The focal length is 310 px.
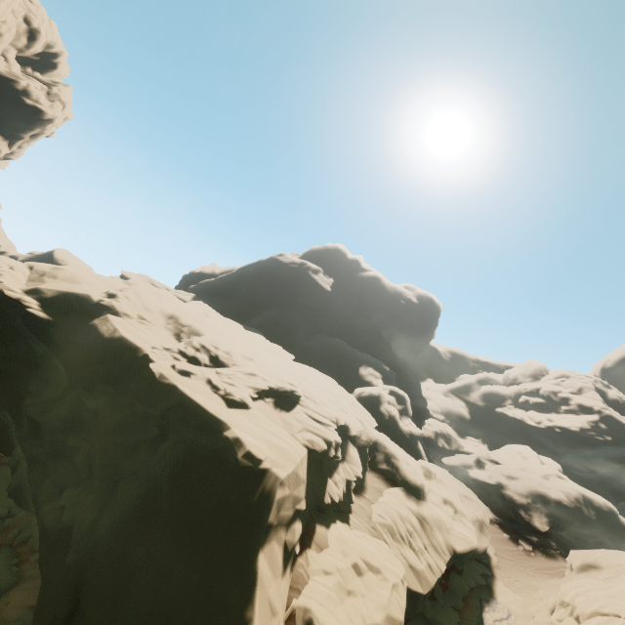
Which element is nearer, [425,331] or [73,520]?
[73,520]

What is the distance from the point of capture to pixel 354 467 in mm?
20641

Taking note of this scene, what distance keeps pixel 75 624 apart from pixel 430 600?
19788mm

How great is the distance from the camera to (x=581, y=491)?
119ft

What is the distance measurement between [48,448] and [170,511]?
761 centimetres

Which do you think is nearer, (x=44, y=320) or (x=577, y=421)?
(x=44, y=320)

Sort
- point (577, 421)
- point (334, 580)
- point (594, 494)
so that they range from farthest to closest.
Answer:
point (577, 421) > point (594, 494) > point (334, 580)

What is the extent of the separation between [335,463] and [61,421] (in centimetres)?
1486

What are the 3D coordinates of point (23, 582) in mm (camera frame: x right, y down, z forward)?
(-12813, 11989, 13875)

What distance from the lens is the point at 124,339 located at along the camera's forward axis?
17.0 meters

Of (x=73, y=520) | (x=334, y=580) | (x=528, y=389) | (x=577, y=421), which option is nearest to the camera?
(x=73, y=520)

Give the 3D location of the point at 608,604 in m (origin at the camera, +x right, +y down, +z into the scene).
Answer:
(16.12, 15.91, 17.00)

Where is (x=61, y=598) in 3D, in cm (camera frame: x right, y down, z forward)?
(-814, 925, 1012)

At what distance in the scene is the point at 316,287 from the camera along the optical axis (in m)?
56.3

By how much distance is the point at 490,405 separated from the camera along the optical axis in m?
70.7

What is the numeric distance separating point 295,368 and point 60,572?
17401 millimetres

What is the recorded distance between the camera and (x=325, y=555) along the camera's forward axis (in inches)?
575

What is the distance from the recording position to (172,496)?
12031 millimetres

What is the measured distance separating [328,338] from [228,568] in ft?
140

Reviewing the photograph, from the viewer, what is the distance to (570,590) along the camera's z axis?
63.1 feet

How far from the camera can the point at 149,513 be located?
38.3 ft

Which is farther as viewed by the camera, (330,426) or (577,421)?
(577,421)

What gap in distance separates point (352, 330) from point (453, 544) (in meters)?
38.5
